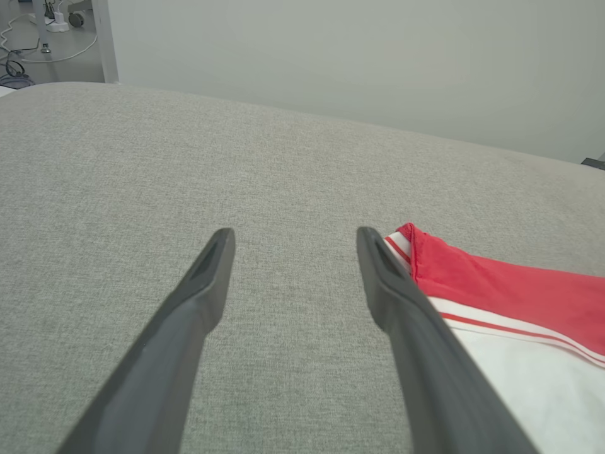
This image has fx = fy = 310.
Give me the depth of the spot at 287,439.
~16 cm.
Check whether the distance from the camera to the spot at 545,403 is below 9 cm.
No.
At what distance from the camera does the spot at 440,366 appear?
~6 cm.
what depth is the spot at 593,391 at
~20 cm.
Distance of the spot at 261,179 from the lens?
~29 cm.
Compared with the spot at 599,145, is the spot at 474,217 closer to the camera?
Yes.
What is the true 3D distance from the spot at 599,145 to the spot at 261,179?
~92 cm.
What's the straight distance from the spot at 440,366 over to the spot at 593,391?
~22 cm.
